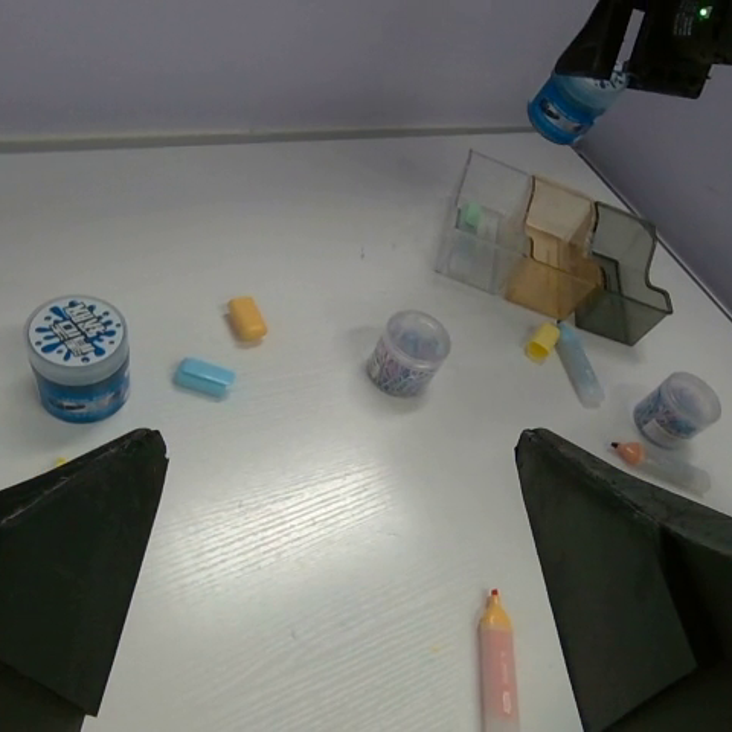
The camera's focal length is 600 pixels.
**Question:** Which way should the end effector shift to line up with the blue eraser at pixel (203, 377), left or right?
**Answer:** left

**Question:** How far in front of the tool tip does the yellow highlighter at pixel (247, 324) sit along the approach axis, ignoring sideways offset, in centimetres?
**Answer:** Approximately 27.0 cm.

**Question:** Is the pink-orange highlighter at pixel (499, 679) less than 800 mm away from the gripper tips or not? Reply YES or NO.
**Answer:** YES

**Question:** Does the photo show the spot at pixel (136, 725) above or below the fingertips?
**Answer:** The spot at pixel (136, 725) appears below the fingertips in the photo.

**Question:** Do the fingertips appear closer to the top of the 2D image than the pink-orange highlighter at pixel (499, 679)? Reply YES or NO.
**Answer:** YES.

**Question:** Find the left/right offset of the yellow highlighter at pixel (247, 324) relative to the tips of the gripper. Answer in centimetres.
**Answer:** Approximately 9.0 cm to the left.

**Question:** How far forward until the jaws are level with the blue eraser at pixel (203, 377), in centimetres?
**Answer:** It's 20.9 cm.

